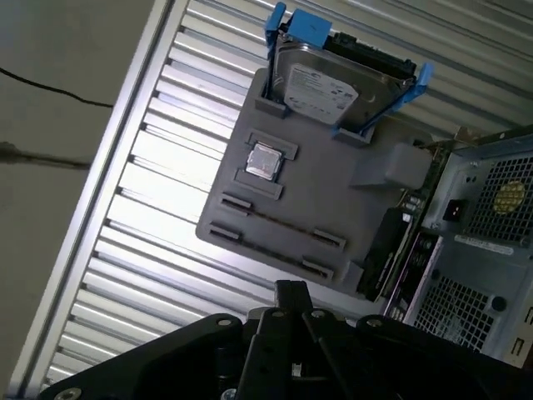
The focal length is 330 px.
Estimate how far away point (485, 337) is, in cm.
23.0
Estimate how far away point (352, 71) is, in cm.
23.0
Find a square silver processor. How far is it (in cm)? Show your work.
Pixel: (263, 162)
Endpoints: (249, 155), (278, 167)
Span in pixels = √((278 − 249)² + (167 − 155)²) = 31 px
Real span ≈ 3.3 cm
Depth = focal length × real span / span in pixels = 330 × 3.3 / 31 = 35.1 cm
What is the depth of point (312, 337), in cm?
10.0
